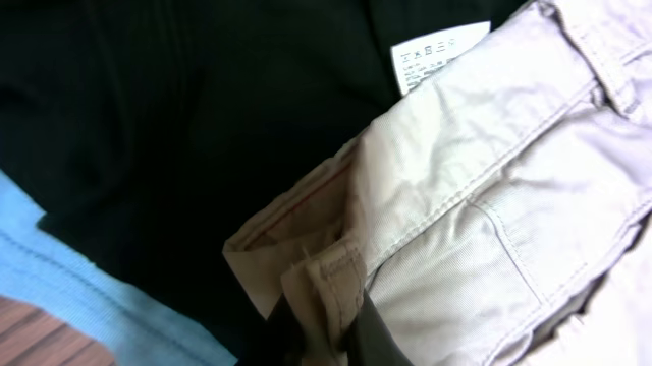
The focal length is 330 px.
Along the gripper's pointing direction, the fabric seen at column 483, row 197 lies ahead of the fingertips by 21 mm.
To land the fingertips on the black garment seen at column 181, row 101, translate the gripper 40 mm to the left, 53 mm up and 23 mm forward.
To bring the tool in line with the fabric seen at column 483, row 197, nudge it right.
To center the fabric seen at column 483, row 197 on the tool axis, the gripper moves 51 mm to the right and 23 mm up.
